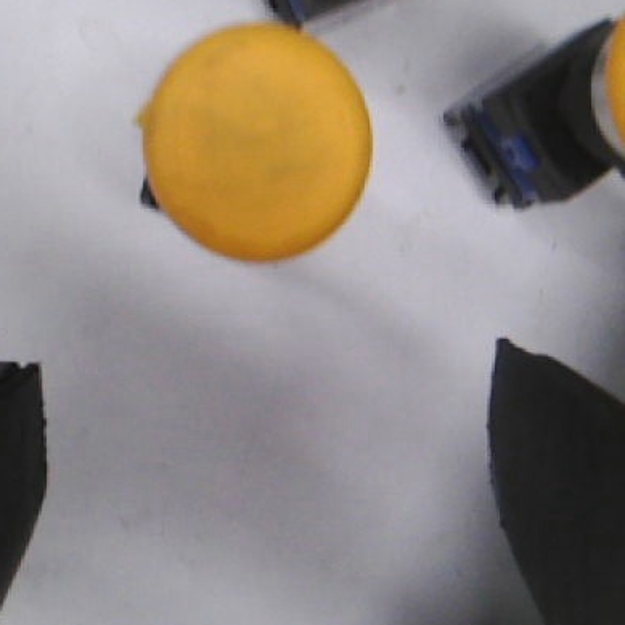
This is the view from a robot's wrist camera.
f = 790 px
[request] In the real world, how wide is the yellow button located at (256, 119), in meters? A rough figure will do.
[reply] 0.04 meters
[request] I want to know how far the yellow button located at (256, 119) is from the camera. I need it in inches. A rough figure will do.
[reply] 5 inches
